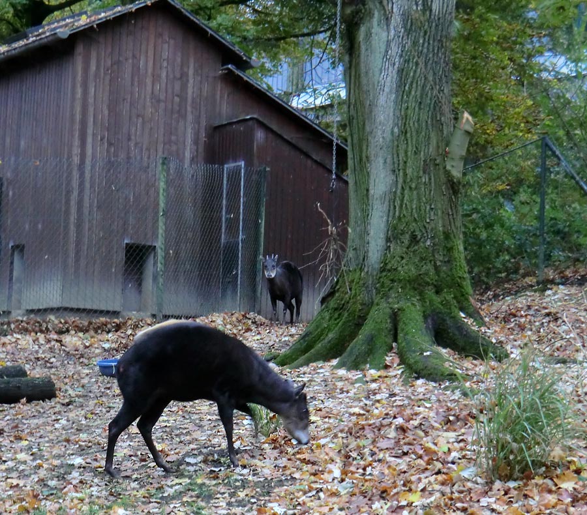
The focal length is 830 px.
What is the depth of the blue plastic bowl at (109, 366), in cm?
990.6
